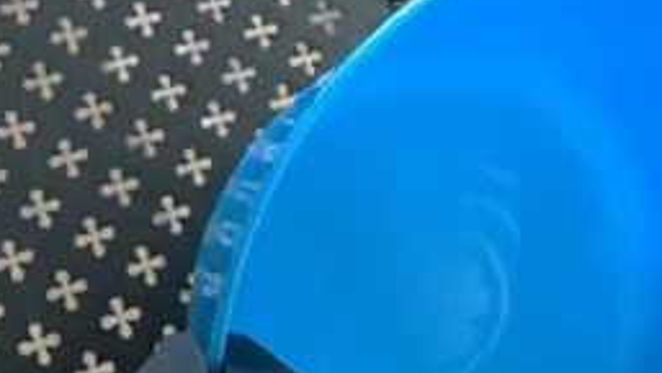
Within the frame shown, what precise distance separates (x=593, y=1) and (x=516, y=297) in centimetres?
5.4

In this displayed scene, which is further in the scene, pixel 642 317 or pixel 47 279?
pixel 642 317

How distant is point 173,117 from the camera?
16.7cm

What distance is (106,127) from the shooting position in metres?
0.160

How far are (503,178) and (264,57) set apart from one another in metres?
0.055

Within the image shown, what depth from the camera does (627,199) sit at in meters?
0.167

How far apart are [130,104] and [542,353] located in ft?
0.300

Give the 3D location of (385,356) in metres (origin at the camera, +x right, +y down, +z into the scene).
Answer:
(0.009, 0.030, 0.153)

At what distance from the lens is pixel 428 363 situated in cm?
15.7

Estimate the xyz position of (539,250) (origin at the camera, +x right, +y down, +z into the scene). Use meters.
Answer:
(0.037, 0.012, 0.164)

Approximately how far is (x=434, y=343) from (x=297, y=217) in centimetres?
3.8

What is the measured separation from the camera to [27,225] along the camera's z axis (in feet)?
0.488

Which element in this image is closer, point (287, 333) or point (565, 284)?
point (287, 333)

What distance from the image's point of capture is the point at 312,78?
18.3cm

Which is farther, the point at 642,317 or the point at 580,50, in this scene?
the point at 642,317

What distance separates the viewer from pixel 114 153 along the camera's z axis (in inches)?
6.29

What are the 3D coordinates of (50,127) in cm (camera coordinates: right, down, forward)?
(-5.4, -1.2, 15.5)

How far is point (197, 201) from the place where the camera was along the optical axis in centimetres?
16.5

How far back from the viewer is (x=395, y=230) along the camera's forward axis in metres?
0.150
